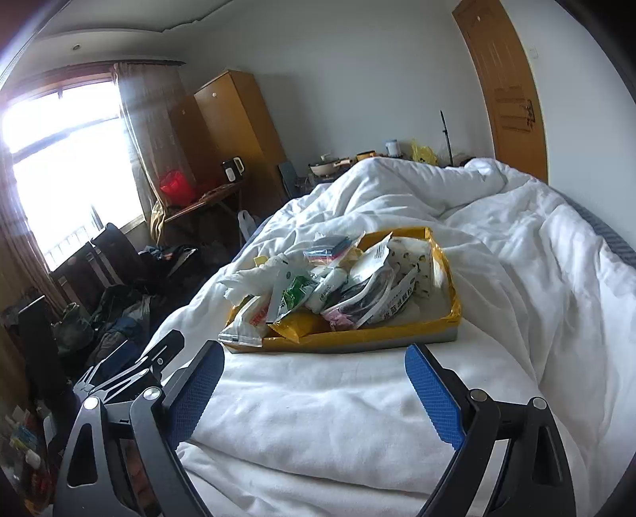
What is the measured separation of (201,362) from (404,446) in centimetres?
13.8

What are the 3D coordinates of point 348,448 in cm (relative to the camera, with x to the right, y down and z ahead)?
(2.4, 12.0, 13.7)

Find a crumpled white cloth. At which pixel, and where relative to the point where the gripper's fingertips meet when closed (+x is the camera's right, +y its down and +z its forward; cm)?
[249,282], offset (-8.5, -2.6, 18.0)

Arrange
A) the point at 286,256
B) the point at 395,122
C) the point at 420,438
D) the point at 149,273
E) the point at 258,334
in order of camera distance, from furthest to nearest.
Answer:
1. the point at 395,122
2. the point at 149,273
3. the point at 286,256
4. the point at 258,334
5. the point at 420,438

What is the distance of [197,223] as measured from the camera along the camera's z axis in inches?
90.64

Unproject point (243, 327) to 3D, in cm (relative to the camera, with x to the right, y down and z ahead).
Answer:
(-8.4, 6.3, 28.0)

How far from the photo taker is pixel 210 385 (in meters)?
0.091

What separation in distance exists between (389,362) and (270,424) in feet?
0.407

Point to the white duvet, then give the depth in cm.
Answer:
[338,402], 18.6 cm

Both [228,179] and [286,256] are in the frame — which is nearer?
[286,256]

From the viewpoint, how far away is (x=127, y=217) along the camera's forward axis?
5.396ft

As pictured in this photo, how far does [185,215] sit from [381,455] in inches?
97.99

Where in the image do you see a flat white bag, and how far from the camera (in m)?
[243,330], 0.280 m

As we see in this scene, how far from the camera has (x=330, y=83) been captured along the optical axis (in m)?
1.967

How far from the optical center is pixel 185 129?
2.008 m

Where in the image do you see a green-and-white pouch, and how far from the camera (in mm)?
(292,294), 278 mm

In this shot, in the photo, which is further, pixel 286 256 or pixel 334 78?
pixel 334 78

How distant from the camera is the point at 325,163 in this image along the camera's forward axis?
2.063m

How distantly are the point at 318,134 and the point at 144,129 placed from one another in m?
1.812

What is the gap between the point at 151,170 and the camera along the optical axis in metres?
1.686

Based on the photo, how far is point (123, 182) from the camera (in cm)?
156.9

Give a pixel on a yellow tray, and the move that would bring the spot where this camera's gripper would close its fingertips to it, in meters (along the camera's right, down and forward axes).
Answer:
[455,308], offset (0.142, -0.002, 0.087)
